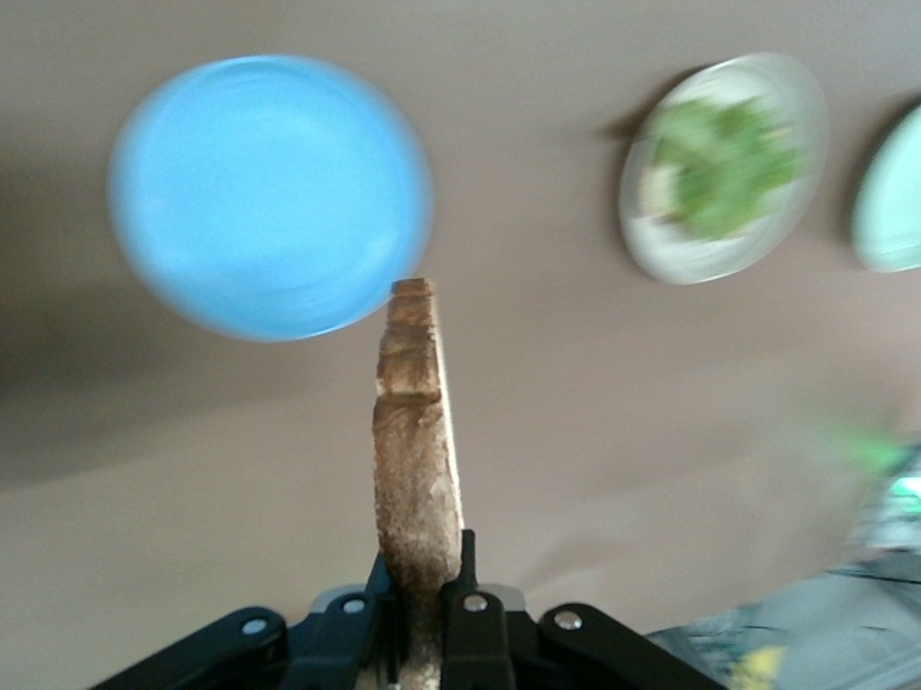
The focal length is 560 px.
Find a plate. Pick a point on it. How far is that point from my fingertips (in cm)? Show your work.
Where the fingertips would meet: pixel (430, 561), depth: about 16.4 cm
Plate: pixel (269, 187), depth: about 39.9 cm
Forward = object depth - fingertip depth = 39.9 - 16.4 = 23.5 cm
Right of the fingertips: about -13.0 cm
Down from the fingertips: about -18.0 cm
Total distance = sqrt(forward^2 + right^2 + down^2) = sqrt(23.5^2 + (-13.0)^2 + (-18.0)^2) = 32.3 cm
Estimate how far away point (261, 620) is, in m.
0.111
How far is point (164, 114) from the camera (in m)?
0.351
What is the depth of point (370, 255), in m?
0.444
